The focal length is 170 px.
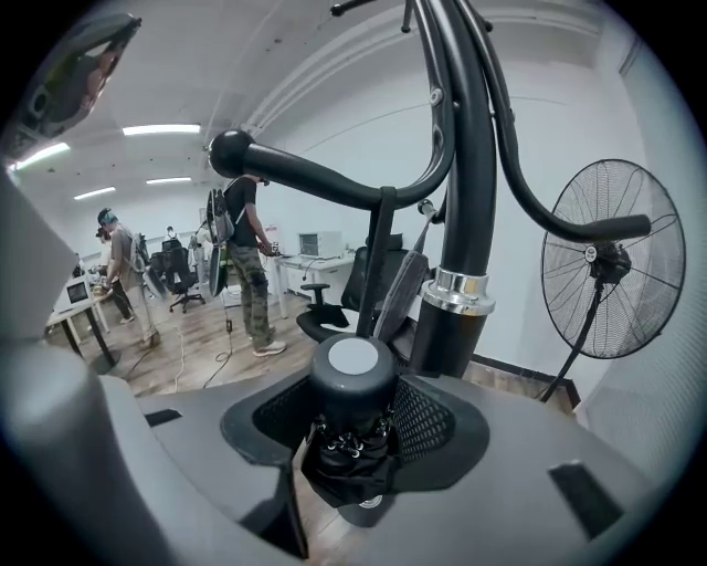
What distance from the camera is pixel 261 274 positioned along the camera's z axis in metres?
1.20

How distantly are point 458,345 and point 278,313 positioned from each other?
2.29 meters

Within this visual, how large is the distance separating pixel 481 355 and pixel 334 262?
4.900 ft

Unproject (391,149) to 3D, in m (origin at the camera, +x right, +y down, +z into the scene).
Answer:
(0.335, -1.182, 1.198)

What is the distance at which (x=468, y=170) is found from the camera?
7.6 cm

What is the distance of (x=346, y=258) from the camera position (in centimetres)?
161.1

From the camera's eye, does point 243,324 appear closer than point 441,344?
No

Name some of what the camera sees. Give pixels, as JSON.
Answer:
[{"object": "folded black umbrella", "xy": [351, 387]}]

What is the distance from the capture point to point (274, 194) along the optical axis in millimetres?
2464

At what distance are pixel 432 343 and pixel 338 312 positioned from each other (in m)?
1.04

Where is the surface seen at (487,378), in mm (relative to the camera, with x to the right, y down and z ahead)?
(1102, 773, 1028)

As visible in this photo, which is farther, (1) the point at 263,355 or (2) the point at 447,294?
(1) the point at 263,355

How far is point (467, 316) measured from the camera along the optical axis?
9.2 centimetres

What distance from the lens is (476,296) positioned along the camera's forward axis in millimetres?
93

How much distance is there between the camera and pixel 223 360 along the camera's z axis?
1197mm

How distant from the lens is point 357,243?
1.68 m

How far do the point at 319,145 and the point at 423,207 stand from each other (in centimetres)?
220.9

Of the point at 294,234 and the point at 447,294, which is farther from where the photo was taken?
the point at 294,234
